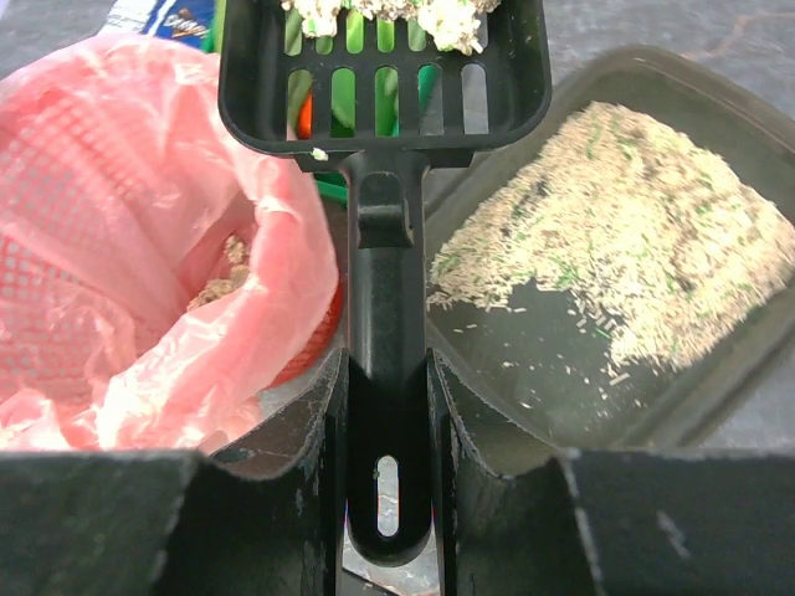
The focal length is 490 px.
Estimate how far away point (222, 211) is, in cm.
44.7
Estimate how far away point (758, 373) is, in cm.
32.0
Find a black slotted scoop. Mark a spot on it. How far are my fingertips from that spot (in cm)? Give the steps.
Where the fingertips would meet: pixel (387, 358), depth ≈ 14.9 cm
Black slotted scoop: pixel (385, 168), depth ≈ 13.5 cm
Forward = object depth − fingertip depth = 13.5 − 14.9 = -1.4 cm
Right of the fingertips ≈ 0.0 cm
Down from the fingertips ≈ -5.5 cm
Total distance = √(forward² + right² + down²) = √((-1.4)² + 0.0² + (-5.5)²) = 5.7 cm
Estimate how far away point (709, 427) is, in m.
0.327
